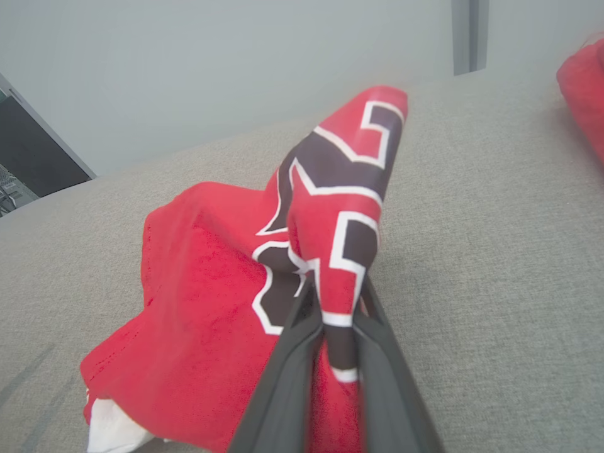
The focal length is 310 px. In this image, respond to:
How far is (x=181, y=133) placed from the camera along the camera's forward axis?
818 mm

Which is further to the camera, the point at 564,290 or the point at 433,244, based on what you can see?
the point at 433,244

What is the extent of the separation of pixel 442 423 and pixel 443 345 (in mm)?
37

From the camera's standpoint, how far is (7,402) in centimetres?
25.5

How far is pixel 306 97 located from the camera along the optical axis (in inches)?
27.80

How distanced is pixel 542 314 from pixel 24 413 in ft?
1.183

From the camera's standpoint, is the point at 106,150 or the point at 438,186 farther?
the point at 106,150

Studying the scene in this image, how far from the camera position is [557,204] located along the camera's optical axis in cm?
18.0

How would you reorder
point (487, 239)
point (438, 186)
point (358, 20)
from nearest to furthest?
point (487, 239), point (438, 186), point (358, 20)

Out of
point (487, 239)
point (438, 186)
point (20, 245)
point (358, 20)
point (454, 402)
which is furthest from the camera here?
point (358, 20)

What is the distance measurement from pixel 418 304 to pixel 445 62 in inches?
24.40

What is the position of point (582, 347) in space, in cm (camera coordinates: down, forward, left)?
(5.5, 12.3, -12.7)

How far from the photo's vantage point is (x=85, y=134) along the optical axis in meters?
0.868

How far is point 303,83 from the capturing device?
688 mm

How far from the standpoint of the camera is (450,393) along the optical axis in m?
0.131

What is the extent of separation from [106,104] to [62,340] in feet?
2.294

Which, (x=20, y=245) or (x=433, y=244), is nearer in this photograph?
(x=433, y=244)

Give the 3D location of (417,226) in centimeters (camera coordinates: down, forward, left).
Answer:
(0.0, 20.5, -7.8)

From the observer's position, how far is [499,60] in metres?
0.590

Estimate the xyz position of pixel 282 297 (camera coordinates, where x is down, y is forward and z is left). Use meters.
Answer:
(0.025, 0.110, 0.007)

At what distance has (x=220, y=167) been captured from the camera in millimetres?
396

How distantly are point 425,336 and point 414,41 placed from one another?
0.628 meters

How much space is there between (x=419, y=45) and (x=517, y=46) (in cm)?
18.7
